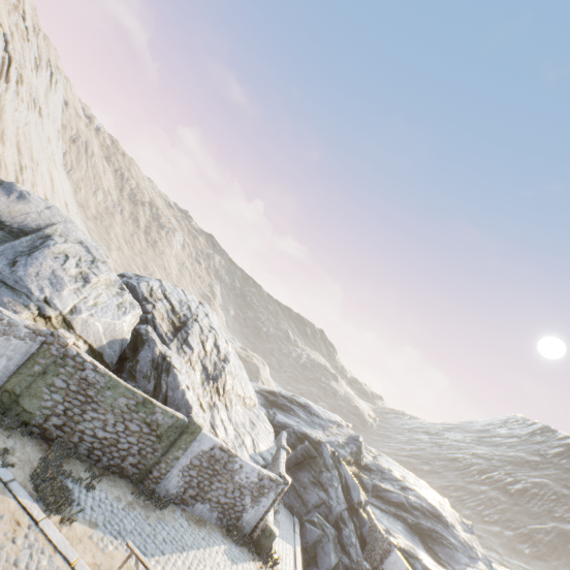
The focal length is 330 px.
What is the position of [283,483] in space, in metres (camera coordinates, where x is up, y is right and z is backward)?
(-9.63, -0.12, -16.56)

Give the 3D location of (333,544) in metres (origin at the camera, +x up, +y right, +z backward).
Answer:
(-16.56, 3.00, -22.08)

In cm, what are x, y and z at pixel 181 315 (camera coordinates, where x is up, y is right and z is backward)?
(-213, -748, -2347)

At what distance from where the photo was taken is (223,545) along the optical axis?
14388 millimetres

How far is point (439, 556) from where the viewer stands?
2878 centimetres

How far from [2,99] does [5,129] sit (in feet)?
9.22

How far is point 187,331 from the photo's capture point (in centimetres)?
2203

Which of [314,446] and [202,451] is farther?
[314,446]

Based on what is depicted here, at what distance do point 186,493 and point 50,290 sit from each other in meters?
10.1

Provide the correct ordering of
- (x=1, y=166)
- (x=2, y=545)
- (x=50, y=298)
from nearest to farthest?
(x=2, y=545) < (x=50, y=298) < (x=1, y=166)

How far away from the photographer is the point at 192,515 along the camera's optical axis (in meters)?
14.5

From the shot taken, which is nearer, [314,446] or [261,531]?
[261,531]

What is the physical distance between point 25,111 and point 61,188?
540 inches

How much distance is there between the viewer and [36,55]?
169 feet

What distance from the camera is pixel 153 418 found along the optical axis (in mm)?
13206

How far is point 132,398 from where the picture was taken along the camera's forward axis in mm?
12730

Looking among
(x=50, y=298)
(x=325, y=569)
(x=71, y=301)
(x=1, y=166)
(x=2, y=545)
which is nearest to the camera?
(x=2, y=545)

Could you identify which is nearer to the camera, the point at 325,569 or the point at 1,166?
the point at 325,569

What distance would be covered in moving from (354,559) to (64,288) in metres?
23.8

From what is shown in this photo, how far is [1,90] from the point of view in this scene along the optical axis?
28.5 m

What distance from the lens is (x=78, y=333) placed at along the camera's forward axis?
13.2 m

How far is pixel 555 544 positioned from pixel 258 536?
10027 centimetres

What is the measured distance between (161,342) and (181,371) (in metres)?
3.09
